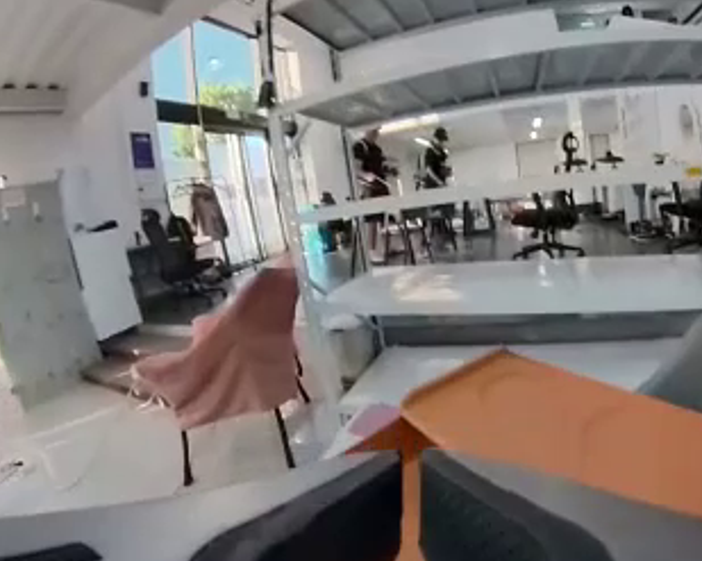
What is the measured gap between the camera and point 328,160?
7.365 metres

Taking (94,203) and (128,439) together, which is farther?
(94,203)

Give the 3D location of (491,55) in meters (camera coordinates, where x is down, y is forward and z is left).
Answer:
(-0.699, 0.882, -0.412)

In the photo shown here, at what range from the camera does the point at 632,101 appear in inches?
147.95

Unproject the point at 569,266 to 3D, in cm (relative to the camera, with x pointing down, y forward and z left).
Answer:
(-6.3, 131.7, -95.6)

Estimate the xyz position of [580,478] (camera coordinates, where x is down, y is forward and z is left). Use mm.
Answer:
(127, 167, -141)

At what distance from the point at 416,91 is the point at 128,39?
108.21 inches

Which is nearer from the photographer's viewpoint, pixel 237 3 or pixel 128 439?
pixel 128 439

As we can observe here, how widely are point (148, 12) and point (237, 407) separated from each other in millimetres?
2785

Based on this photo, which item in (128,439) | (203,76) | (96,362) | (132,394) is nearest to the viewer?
(128,439)

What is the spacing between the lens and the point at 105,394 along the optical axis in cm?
257.6

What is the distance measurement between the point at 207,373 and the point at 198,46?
5922mm

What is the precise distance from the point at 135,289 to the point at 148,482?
2763 mm

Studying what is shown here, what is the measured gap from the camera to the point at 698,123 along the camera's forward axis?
238.6 centimetres

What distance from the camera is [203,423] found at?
1.409m

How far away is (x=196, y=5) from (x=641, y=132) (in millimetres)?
5507

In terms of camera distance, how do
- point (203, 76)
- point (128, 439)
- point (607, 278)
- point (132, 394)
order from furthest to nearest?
point (203, 76)
point (132, 394)
point (128, 439)
point (607, 278)

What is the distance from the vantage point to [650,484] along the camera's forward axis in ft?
0.454

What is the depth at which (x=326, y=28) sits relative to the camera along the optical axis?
1403 mm

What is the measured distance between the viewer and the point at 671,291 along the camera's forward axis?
836 mm

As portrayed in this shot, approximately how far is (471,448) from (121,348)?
150.47 inches

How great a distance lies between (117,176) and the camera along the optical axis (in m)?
3.698

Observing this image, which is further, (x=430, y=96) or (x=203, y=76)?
(x=203, y=76)
